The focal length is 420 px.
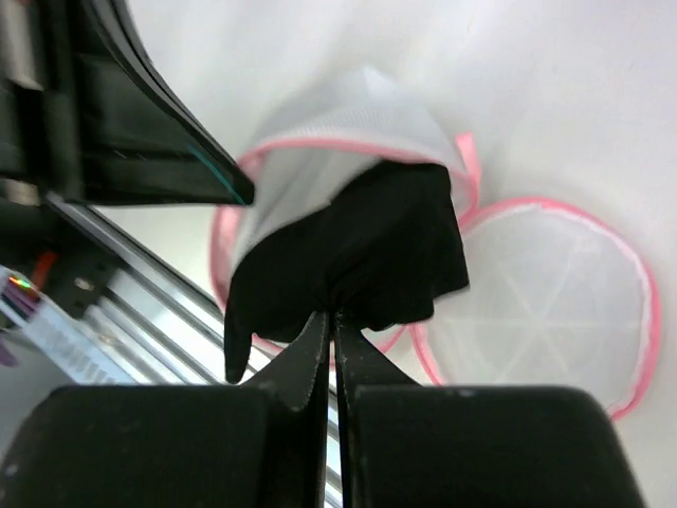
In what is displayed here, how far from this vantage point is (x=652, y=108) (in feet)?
0.928

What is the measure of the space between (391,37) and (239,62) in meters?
0.137

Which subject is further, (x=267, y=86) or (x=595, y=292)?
(x=267, y=86)

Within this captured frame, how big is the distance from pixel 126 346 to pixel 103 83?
0.876ft

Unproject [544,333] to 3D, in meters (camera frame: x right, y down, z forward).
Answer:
(0.144, 0.055, 0.286)

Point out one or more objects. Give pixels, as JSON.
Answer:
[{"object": "open laundry bag", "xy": [349, 116]}, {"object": "black bra", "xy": [360, 243]}]

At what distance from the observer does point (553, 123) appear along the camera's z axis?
29.8 centimetres

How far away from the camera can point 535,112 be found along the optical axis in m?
0.302

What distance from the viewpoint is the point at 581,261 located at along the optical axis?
0.285 m

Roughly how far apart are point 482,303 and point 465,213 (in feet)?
0.218

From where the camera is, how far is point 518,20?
1.024ft

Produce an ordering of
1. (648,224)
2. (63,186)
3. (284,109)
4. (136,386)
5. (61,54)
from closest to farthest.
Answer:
(136,386) → (61,54) → (63,186) → (648,224) → (284,109)

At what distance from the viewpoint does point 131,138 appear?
0.185m

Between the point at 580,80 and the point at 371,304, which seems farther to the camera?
the point at 580,80

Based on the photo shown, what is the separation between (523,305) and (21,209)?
429 mm

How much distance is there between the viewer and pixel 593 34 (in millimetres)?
297

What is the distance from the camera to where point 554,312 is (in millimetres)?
286

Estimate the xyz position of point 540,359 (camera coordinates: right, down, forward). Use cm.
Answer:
(14.1, 7.2, 28.5)
